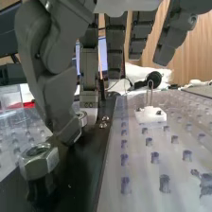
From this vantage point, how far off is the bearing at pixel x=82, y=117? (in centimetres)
About 13.7 centimetres
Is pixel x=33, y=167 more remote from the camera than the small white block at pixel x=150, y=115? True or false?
False
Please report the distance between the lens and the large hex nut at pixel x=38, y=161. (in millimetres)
About 68 millimetres
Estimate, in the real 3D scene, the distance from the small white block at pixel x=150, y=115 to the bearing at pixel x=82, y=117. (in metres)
About 0.091 metres
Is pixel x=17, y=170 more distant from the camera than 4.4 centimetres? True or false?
True
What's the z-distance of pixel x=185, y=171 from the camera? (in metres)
About 0.085 metres
